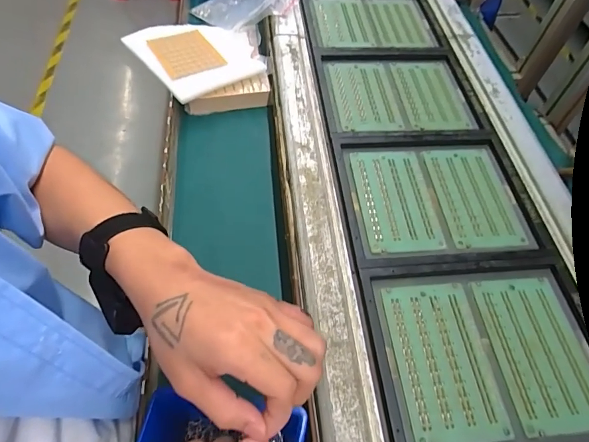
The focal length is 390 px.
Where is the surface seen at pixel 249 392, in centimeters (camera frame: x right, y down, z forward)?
(-3.0, 11.3, 25.8)

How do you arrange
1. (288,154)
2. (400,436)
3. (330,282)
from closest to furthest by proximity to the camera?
(400,436) → (330,282) → (288,154)

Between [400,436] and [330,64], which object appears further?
[330,64]

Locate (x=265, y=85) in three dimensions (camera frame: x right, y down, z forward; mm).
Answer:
(-43, -202, 584)

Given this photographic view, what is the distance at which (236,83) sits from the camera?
0.572 m

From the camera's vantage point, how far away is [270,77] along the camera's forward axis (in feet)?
1.939

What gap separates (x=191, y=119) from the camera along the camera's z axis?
57.4 centimetres

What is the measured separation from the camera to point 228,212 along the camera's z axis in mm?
558

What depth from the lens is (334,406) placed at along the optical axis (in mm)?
321

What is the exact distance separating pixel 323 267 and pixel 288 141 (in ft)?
0.571

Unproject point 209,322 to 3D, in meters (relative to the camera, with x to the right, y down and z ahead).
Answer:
(-0.053, 0.063, 0.243)

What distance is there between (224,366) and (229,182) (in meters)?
0.363

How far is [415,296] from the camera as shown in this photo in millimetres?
387

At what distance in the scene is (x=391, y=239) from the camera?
423 millimetres

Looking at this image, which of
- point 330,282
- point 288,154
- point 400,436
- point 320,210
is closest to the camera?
point 400,436

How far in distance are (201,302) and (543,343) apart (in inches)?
12.82

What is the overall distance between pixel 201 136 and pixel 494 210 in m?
0.403

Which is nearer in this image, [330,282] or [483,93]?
[330,282]

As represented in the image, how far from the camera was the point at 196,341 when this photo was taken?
240 mm

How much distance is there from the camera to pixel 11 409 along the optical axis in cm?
22.8

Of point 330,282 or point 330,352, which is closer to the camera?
point 330,352

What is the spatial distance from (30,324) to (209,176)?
369 millimetres

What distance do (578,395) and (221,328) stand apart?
32.9 centimetres
